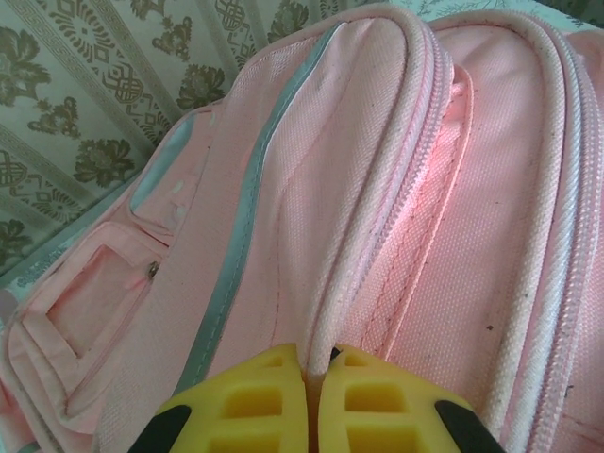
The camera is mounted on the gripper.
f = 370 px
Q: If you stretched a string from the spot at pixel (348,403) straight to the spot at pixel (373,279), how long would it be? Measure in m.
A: 0.033 meters.
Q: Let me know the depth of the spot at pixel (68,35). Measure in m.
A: 0.312 meters.
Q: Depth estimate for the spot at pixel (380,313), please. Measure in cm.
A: 9.7 centimeters.
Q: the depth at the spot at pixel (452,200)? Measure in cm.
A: 11.0 centimeters.
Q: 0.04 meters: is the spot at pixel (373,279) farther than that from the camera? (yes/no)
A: Yes.
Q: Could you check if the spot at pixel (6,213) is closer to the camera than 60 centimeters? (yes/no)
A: Yes.
